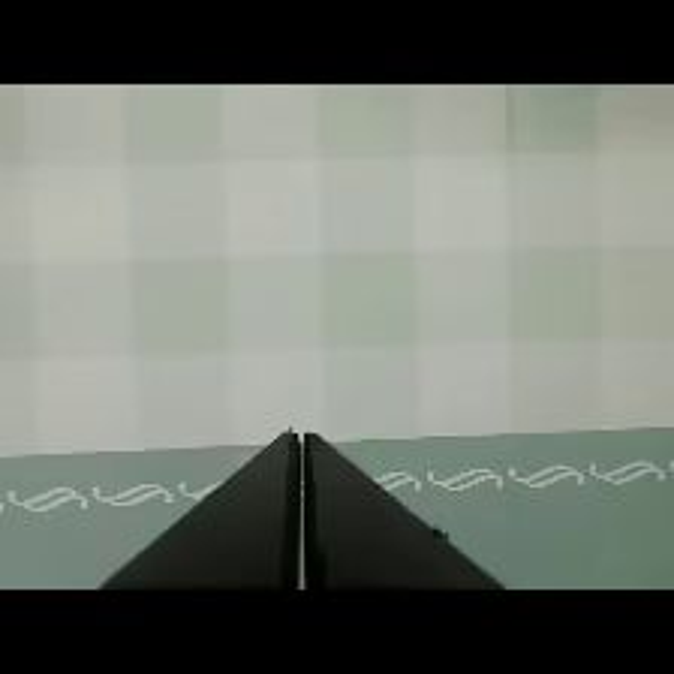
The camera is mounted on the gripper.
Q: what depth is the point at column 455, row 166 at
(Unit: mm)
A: 307
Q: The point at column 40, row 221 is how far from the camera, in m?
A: 0.300
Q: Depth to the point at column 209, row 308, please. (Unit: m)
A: 0.304
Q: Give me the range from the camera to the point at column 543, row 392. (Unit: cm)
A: 31.2
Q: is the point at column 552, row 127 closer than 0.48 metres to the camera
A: yes
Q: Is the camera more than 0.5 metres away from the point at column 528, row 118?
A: no
